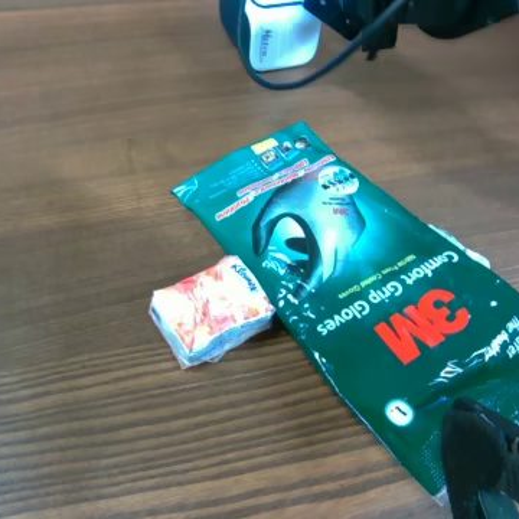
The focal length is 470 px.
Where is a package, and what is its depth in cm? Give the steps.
Location: (211, 310)
Endpoints: (166, 338), (257, 282)
Apparent size = sqrt((257 - 166)^2 + (338 - 282)^2) = 107 px
True size: about 7.2 cm
Distance from the camera = focal length * true size / apparent size = 470 * 7.2 / 107 = 31.6 cm
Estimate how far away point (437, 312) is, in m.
0.323
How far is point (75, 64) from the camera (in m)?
0.523
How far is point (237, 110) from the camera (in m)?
0.490
